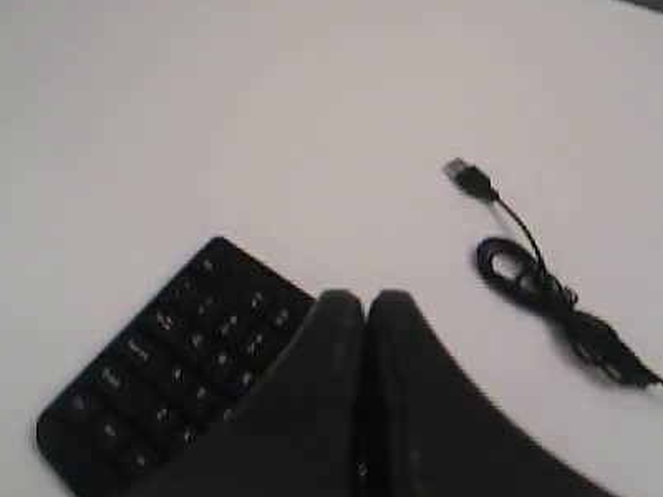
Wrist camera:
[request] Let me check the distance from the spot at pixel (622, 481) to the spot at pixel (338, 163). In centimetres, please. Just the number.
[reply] 25
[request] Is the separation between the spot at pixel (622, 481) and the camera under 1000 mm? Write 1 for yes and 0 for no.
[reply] 1
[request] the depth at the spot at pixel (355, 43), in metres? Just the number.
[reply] 0.59
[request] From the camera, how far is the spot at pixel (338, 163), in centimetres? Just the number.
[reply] 53
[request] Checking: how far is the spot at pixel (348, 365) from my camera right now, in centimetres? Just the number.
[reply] 9
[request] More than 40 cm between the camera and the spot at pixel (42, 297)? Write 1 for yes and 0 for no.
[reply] 1
